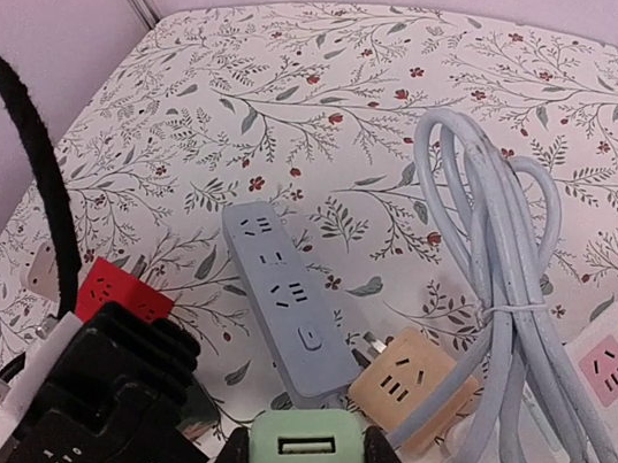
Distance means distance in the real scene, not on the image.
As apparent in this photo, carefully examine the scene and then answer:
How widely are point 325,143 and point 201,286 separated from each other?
17.9 centimetres

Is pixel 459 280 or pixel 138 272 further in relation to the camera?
pixel 138 272

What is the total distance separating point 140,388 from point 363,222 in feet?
0.914

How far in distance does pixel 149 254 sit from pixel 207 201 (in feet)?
0.261

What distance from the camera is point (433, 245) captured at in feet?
0.986

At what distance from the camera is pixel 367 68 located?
1.365 feet

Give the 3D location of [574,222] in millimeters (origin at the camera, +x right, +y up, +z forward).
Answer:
(221, 9, 276)

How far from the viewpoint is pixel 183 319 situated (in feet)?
1.063

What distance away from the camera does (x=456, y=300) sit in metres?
0.275

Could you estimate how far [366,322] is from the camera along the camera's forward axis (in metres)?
0.285

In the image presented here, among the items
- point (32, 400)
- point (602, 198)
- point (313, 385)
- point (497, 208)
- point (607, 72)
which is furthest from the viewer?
point (607, 72)

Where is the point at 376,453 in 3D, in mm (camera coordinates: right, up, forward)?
(15, -48, 75)

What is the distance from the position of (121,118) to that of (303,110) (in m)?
0.278

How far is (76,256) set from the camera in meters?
0.085

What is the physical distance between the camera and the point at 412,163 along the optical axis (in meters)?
0.342

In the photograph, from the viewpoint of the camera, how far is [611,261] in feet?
0.825

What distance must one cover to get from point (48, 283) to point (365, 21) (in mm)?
493

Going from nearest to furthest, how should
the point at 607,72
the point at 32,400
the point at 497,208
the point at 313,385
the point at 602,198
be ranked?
the point at 32,400
the point at 497,208
the point at 313,385
the point at 602,198
the point at 607,72

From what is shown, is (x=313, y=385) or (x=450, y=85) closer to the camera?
(x=313, y=385)

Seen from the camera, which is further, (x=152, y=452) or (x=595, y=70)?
(x=595, y=70)

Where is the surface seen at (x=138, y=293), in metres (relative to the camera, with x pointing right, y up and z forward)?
(-0.136, -0.049, 0.290)

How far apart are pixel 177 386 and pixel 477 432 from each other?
11.3 cm

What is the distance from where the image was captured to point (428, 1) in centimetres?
44.8
